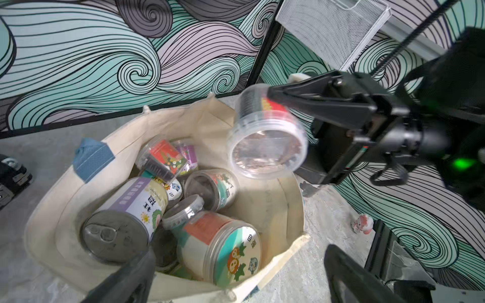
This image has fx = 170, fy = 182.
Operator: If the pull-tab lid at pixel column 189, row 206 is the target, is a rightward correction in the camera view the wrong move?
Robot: yes
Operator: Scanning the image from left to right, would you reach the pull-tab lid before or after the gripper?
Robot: before
